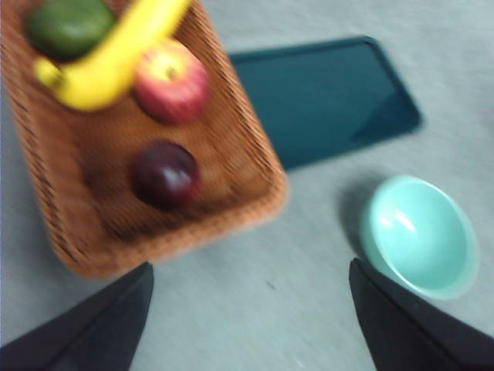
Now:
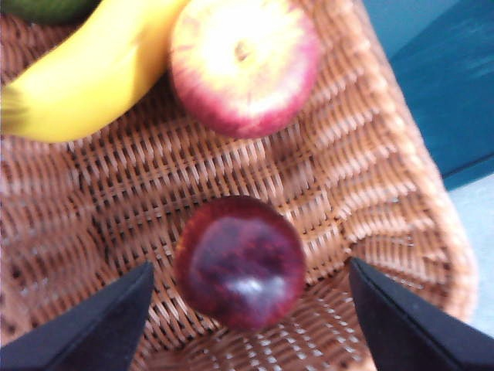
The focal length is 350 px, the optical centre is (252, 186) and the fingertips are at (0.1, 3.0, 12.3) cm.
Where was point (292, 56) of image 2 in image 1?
[194, 75]
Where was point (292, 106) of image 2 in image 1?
[195, 99]
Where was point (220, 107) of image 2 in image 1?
[160, 96]
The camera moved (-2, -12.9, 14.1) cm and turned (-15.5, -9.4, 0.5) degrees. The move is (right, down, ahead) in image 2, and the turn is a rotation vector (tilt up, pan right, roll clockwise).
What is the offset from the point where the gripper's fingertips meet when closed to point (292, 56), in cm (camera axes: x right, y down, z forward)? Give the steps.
Same point in image 1: (194, 75)
Lens distortion: small
With the camera's turn undone = (194, 75) rotated by (15.5, 9.4, -0.5) degrees = (247, -39)
Disparity in y = -39 - 56 = -95 px
Pixels from centre = -39 - 186 = -225 px
Depth = (focal length * move down - pixels from centre * move ahead) / disparity = (350 * (-12.9) - (-225) * 14.1) / (-95) = (-4515 - (-3172.5)) / (-95) = -1342.5 / (-95) = 14.1 cm
Right of the camera = (x - centre x) * depth / focal length = (292 - 252) * 14.1 / 350 = 1.6 cm
Down from the camera = (y - centre y) * depth / focal length = (56 - 186) * 14.1 / 350 = -5.2 cm
From the fingertips = (right, down, depth) - fingertips = (1.6, -5.2, 14.1) - (0.1, 3.0, 12.3) = (1.5, -8.2, 1.8) cm
Would closing now pinch that exact spot? no
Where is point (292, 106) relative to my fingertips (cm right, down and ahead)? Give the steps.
Same point in image 1: (195, 99)
Lens distortion: small
With the camera's turn undone = (195, 99) rotated by (15.5, 9.4, -0.5) degrees = (249, -9)
Disparity in y = -9 - 106 = -115 px
Pixels from centre = -9 - 186 = -195 px
Depth = (focal length * move down - pixels from centre * move ahead) / disparity = (350 * (-12.9) - (-195) * 14.1) / (-115) = (-4515 - (-2749.5)) / (-115) = -1765.5 / (-115) = 15.4 cm
Right of the camera = (x - centre x) * depth / focal length = (292 - 252) * 15.4 / 350 = 1.8 cm
Down from the camera = (y - centre y) * depth / focal length = (106 - 186) * 15.4 / 350 = -3.5 cm
From the fingertips = (right, down, depth) - fingertips = (1.8, -3.5, 15.4) - (0.1, 3.0, 12.3) = (1.7, -6.5, 3.1) cm
Would closing now pinch that exact spot? no
